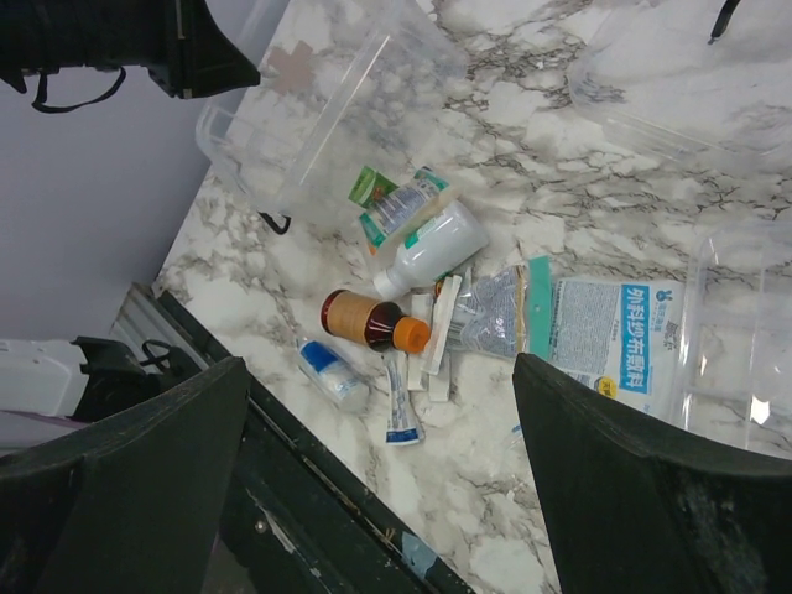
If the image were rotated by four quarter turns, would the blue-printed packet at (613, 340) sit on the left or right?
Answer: right
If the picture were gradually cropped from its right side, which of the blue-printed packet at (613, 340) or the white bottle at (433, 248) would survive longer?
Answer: the white bottle
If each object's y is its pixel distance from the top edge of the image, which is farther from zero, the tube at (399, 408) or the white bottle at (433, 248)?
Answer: the tube
